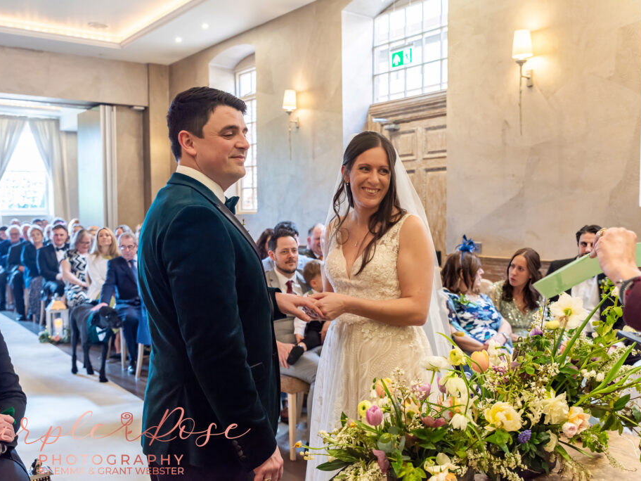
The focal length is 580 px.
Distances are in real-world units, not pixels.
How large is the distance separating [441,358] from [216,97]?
888mm

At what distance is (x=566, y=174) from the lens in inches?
206

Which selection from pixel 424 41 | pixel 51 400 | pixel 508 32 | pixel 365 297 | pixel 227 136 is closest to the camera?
pixel 227 136

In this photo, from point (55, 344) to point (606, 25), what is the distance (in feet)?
22.1

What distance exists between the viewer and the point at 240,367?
4.50 feet

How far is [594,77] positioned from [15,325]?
792cm

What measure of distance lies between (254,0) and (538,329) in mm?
7655

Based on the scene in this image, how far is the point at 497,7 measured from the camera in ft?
18.6

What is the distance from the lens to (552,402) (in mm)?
1131

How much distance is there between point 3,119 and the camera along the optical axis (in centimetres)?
1540

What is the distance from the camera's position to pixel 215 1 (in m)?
8.09

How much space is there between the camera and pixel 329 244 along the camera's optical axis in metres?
2.36

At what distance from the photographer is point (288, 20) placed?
335 inches

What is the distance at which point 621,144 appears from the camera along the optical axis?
15.8 ft

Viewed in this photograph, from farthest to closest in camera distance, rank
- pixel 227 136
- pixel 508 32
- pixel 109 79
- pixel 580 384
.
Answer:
1. pixel 109 79
2. pixel 508 32
3. pixel 227 136
4. pixel 580 384

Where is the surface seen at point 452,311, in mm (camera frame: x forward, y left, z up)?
(3829, -876, -467)

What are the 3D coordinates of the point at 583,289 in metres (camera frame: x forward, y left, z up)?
(4.21, -1.91, -0.35)

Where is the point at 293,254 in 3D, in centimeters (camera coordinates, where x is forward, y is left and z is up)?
(427, 20, -10)

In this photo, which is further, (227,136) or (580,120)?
(580,120)

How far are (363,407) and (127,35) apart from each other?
34.7 ft

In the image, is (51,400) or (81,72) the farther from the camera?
(81,72)

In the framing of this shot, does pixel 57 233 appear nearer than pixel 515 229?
No

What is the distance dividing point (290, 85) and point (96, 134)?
500cm
